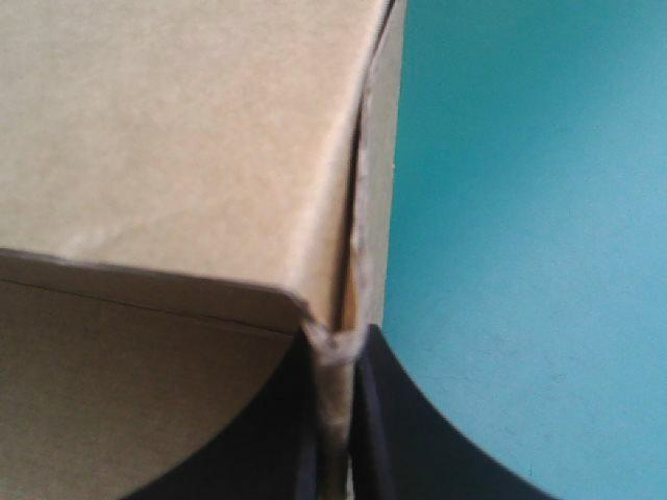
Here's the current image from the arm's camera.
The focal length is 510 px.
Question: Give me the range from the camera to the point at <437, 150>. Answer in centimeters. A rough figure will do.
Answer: Roughly 31 centimeters.

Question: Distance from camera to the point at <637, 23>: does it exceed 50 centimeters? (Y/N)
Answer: N.

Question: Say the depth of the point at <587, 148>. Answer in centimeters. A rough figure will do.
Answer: I'd estimate 30 centimeters.

